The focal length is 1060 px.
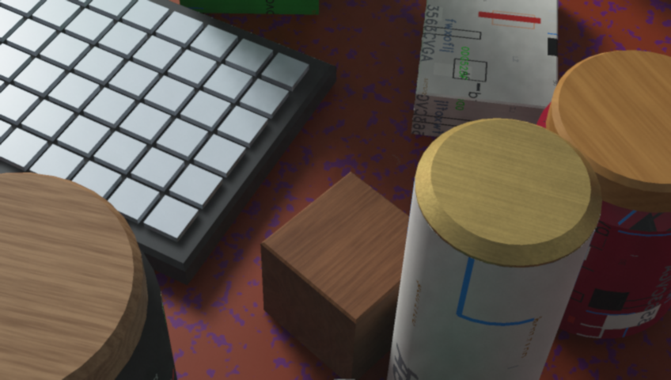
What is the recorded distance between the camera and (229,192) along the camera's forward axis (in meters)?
0.445

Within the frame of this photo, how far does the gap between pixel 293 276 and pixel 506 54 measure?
16.2 cm

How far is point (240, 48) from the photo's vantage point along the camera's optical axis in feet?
1.617

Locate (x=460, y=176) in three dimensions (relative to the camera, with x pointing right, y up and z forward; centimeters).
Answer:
(3.5, 0.4, 29.9)

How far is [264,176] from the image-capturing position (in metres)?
0.463

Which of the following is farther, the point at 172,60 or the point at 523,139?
the point at 172,60

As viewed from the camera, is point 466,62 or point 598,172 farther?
point 466,62

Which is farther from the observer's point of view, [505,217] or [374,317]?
[374,317]

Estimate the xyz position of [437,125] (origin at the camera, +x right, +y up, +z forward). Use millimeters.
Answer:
(46, 29, 478)

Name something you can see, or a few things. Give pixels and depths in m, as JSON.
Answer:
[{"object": "block", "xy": [339, 275], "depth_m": 0.380}]

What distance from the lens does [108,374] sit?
0.826 feet

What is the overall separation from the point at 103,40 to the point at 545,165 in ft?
0.859

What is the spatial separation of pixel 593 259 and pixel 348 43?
19.2cm

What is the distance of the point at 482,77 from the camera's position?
47.1 centimetres

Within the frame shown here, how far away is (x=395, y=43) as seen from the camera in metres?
0.522

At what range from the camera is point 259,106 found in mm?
471

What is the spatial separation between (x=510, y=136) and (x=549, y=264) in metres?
0.042

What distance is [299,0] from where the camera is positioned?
20.64 inches
